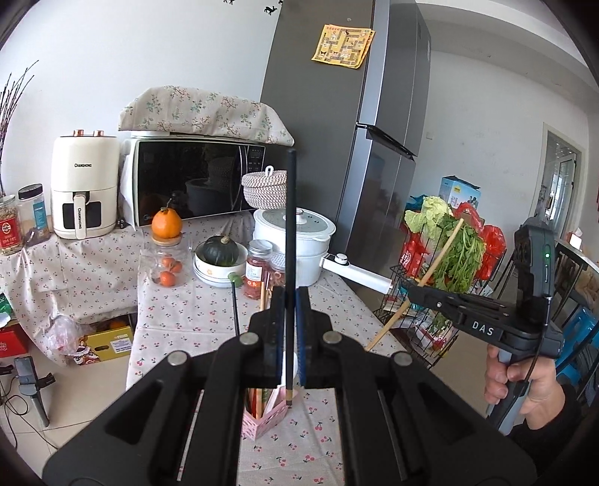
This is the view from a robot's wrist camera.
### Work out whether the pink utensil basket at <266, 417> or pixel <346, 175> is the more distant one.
Pixel <346, 175>

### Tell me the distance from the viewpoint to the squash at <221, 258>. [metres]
~0.576m

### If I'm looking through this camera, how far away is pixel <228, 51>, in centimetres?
~76.4cm

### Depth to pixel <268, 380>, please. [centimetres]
~6.6cm

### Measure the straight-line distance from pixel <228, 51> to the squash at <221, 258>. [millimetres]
~911mm

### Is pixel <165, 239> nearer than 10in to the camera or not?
No

